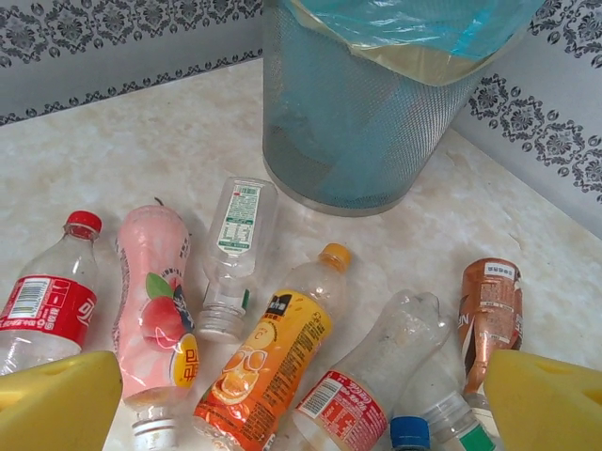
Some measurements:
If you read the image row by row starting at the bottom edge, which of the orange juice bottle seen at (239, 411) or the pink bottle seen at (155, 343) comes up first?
The orange juice bottle

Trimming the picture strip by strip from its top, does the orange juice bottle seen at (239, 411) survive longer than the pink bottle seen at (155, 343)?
Yes

